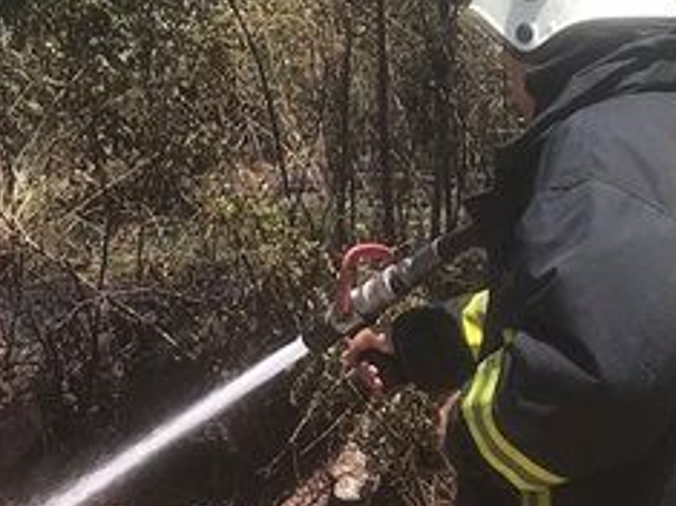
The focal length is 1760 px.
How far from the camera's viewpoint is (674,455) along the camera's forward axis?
82.8 inches

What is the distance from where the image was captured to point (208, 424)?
18.9 ft

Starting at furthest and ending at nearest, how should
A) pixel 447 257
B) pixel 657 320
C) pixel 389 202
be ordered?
pixel 389 202, pixel 447 257, pixel 657 320

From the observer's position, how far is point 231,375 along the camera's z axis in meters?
5.76

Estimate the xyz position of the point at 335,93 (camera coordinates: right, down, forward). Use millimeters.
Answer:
(-9, -512, 5643)

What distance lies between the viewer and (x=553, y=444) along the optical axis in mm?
2036

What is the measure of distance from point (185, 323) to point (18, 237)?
0.64m

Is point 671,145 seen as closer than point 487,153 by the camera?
Yes

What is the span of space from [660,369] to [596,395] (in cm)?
8

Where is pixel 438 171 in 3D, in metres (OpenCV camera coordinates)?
(0.31, -0.25, 5.45)

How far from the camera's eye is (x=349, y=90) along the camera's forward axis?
5.59 m

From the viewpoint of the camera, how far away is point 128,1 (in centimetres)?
587

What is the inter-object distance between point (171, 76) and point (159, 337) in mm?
880

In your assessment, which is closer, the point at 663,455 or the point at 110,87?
the point at 663,455

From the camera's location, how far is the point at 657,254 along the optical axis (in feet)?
6.52

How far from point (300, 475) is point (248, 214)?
839 millimetres

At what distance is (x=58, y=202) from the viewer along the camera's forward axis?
6.00 metres

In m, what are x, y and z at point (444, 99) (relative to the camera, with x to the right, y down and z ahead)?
(0.33, -0.47, 5.41)

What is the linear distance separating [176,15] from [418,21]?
33.3 inches

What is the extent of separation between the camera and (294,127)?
18.6 ft

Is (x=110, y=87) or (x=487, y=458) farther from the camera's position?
(x=110, y=87)

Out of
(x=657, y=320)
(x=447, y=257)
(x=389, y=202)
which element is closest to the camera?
(x=657, y=320)

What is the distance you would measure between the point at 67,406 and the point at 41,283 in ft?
1.43
